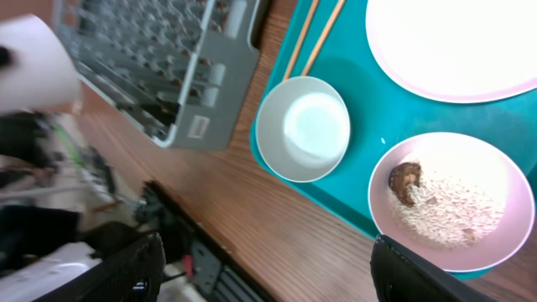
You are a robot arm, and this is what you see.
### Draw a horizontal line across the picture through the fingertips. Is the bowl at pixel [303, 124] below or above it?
Above

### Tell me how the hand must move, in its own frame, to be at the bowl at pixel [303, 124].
1.8 in right, 1.8 in down, 10.3 in forward

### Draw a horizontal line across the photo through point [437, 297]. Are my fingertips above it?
Yes

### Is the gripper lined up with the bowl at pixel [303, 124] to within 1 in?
No

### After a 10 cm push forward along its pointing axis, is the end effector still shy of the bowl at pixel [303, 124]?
Yes

